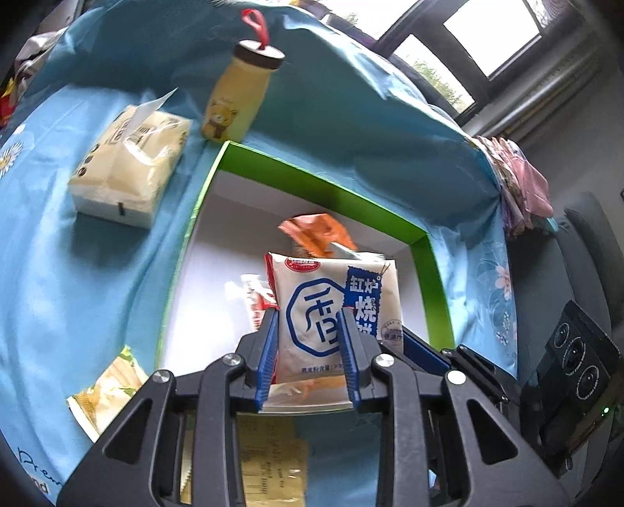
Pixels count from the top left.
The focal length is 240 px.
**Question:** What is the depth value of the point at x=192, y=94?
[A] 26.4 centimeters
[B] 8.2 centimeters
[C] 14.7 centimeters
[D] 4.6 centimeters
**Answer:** A

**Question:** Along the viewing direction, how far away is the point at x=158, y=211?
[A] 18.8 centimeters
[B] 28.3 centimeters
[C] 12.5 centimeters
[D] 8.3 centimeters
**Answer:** A

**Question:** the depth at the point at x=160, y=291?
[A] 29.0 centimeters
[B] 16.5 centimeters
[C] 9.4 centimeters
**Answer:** B

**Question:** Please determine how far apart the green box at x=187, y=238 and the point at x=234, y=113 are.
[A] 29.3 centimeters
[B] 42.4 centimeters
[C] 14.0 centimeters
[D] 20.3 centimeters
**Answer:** D

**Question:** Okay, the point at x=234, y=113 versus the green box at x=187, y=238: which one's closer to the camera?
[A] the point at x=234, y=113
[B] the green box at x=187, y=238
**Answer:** B

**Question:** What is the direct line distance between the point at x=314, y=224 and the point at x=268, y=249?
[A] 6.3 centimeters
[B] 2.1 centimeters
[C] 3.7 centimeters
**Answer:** A

